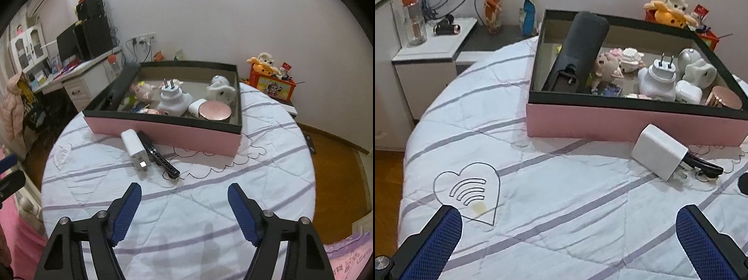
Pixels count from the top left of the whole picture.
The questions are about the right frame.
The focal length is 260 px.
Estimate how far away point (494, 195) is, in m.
0.220
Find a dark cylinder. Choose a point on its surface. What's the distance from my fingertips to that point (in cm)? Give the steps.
Where the fingertips would meet: at (566, 200), depth: about 13.1 cm
Dark cylinder: at (579, 47), depth: about 28.9 cm
Ahead = object depth - fingertip depth = 28.9 - 13.1 = 15.8 cm
Right of the fingertips: about 1.6 cm
Down from the fingertips: about -13.3 cm
Distance = sqrt(ahead^2 + right^2 + down^2) = sqrt(15.8^2 + 1.6^2 + (-13.3)^2) = 20.7 cm
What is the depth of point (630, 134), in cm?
27.4
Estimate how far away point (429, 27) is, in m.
1.058
